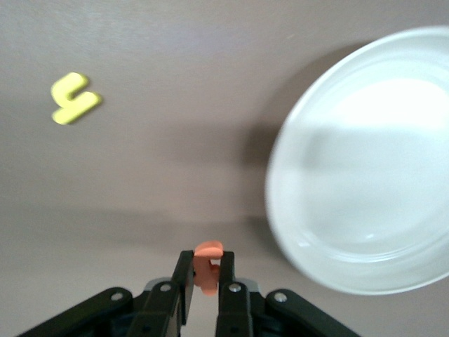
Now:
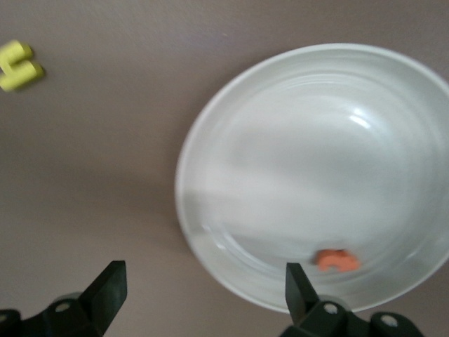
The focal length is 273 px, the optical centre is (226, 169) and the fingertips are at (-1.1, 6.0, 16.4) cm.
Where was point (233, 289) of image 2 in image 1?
[331, 284]
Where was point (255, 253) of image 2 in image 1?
[336, 245]
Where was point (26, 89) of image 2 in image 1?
[83, 119]
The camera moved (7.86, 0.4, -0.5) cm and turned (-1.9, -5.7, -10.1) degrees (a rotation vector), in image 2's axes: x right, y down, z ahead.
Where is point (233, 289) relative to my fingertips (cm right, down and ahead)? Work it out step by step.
Match in image 1: (331, 284)
Lens distortion: small
Corrected for the turn = (331, 284) rotated by (1.9, 5.7, 10.1) degrees = (339, 297)
Disparity in x = 339 - 233 = 106 px
Pixels from centre = 339 - 226 = 113 px
Depth = (focal length * move right - pixels from centre * move ahead) / disparity = (273 * 7.86 - 113 * (-0.5)) / 106 = (2145.78 - (-56.5)) / 106 = 2202.28 / 106 = 20.8 cm
Right of the camera = (x - centre x) * depth / focal length = (233 - 226) * 20.8 / 273 = 0.5 cm
Down from the camera = (y - centre y) * depth / focal length = (289 - 169) * 20.8 / 273 = 9.1 cm
Offset = (right, down, depth) - fingertips = (0.5, 9.1, 20.8) - (-1.1, 6.0, 16.4) = (1.6, 3.1, 4.4) cm
Between the fingers? no
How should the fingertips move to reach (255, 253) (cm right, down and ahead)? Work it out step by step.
Match in image 1: (336, 245)
Lens distortion: small
Corrected for the turn = (336, 245) rotated by (1.9, 5.7, 10.1) degrees = (352, 260)
Disparity in x = 352 - 255 = 97 px
Pixels from centre = 352 - 226 = 126 px
Depth = (focal length * move right - pixels from centre * move ahead) / disparity = (273 * 7.86 - 126 * (-0.5)) / 97 = (2145.78 - (-63)) / 97 = 2208.78 / 97 = 22.8 cm
Right of the camera = (x - centre x) * depth / focal length = (255 - 226) * 22.8 / 273 = 2.4 cm
Down from the camera = (y - centre y) * depth / focal length = (253 - 169) * 22.8 / 273 = 7.0 cm
Offset = (right, down, depth) - fingertips = (2.4, 7.0, 22.8) - (-1.1, 6.0, 16.4) = (3.5, 1.0, 6.4) cm
Between the fingers? no
